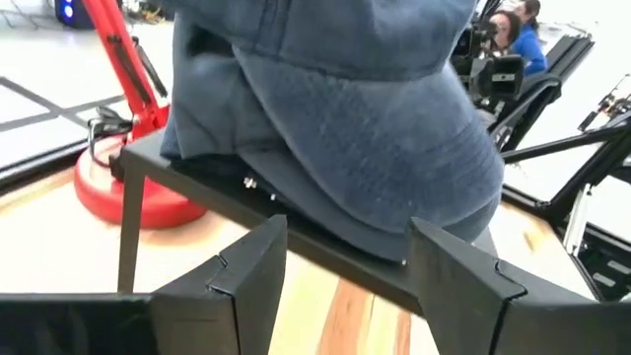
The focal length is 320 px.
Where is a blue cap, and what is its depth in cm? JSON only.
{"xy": [344, 117], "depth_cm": 14.7}
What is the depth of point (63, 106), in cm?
182.5
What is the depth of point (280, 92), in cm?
14.5
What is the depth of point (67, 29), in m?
2.662
